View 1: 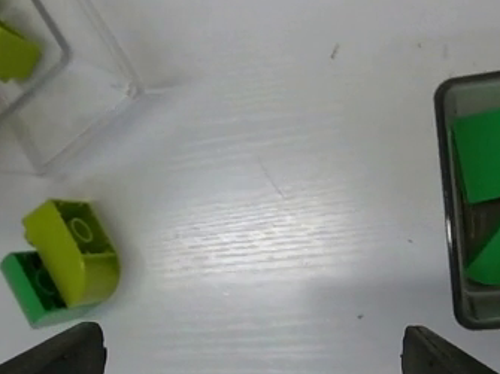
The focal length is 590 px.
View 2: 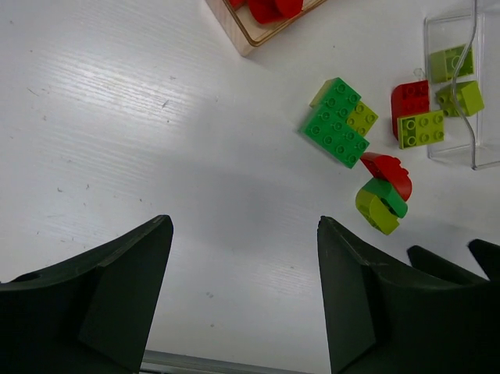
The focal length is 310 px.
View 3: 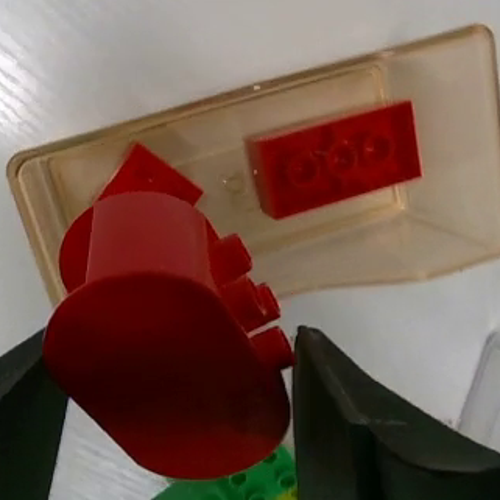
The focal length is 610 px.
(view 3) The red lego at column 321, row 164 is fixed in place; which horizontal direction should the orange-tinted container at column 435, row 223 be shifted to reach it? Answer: Left.
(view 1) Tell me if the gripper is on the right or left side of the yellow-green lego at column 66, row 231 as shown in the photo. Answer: Right.
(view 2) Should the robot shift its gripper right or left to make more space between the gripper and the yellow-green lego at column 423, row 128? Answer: Left.
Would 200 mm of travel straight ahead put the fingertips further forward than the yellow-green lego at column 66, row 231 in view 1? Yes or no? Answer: Yes.
